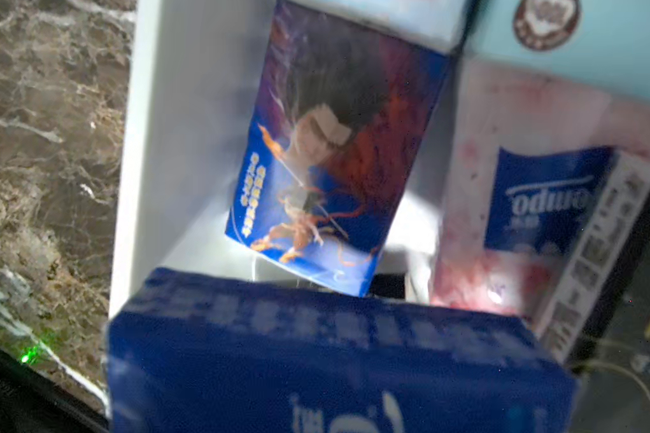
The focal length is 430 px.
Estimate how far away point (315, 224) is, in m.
0.127
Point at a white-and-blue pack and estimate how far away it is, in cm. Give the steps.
Position in the image: (321, 422)
Endpoints: (113, 410), (570, 410)
Apparent size = 570 - 113 = 457 px
Real size ~ 6.3 cm
Distance = focal length * real size / apparent size = 430 * 6.3 / 457 = 5.9 cm
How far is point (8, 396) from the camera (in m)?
0.232
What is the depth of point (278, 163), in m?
0.126
